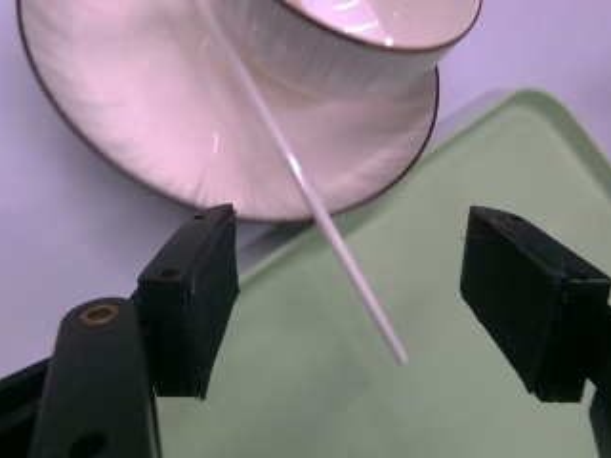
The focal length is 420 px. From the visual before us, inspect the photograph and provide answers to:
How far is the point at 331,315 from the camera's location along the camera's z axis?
17.9cm

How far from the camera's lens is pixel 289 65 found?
154mm

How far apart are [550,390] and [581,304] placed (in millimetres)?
18

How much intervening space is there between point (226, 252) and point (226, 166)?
90mm

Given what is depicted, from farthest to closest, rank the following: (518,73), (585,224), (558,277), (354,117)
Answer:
(518,73), (585,224), (354,117), (558,277)

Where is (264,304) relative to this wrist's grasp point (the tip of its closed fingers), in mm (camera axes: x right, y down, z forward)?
(-28, 29, 60)

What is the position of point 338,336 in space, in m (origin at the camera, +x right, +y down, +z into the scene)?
(0.014, 0.046, 0.178)

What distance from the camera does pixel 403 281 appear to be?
197 mm

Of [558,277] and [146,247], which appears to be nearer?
[558,277]

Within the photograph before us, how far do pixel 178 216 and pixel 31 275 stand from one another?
0.187 feet

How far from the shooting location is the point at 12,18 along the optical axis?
180mm

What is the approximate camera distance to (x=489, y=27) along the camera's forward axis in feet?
0.931

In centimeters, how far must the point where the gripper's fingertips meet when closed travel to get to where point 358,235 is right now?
8.5

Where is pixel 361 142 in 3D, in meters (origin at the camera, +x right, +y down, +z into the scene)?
(0.028, -0.043, 0.204)

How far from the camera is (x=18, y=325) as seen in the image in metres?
0.146

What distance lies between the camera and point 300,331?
17.3 centimetres

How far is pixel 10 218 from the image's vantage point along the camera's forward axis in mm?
155

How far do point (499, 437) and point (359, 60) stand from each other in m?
0.176

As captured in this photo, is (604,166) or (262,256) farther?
(604,166)

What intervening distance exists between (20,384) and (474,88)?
0.893 feet

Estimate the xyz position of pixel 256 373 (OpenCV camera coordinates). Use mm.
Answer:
(-19, 57, 162)

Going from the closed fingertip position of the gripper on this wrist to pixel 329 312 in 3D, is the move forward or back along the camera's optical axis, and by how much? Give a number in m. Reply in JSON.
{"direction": "forward", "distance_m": 0.068}

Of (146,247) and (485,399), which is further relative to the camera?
(485,399)

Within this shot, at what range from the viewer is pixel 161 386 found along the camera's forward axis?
7.5 cm

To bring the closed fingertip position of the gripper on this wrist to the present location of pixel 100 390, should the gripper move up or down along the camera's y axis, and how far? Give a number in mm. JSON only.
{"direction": "down", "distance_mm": 19}

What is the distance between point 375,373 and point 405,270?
0.051 metres

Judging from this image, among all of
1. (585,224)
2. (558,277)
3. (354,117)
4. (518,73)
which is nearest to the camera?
(558,277)
